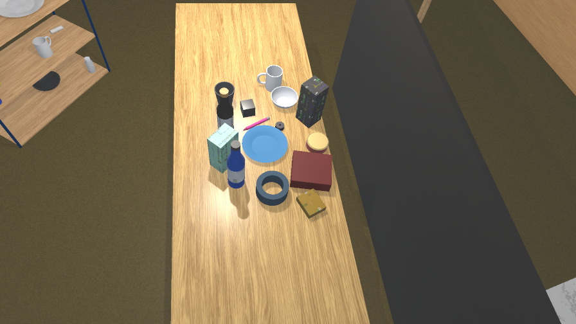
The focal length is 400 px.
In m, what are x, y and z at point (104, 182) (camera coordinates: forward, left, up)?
(2.085, 0.954, -0.109)

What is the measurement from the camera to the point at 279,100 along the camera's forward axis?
1.653m

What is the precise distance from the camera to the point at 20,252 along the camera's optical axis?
185.2 cm

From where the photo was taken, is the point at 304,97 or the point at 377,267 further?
the point at 377,267

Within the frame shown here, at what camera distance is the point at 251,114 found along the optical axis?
1.591 m

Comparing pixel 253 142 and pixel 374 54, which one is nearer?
pixel 253 142

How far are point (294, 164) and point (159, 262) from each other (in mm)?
905

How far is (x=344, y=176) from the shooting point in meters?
2.254

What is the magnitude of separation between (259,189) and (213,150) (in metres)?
0.205

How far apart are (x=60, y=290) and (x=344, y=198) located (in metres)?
1.429

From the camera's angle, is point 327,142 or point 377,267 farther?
point 377,267

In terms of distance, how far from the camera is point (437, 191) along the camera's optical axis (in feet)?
4.568

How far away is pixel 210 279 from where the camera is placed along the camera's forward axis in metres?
1.239

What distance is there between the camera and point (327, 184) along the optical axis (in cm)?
140.8

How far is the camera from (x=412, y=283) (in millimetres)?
1631

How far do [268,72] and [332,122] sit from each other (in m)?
0.884

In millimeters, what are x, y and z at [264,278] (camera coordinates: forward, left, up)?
(1256, 74, -366)
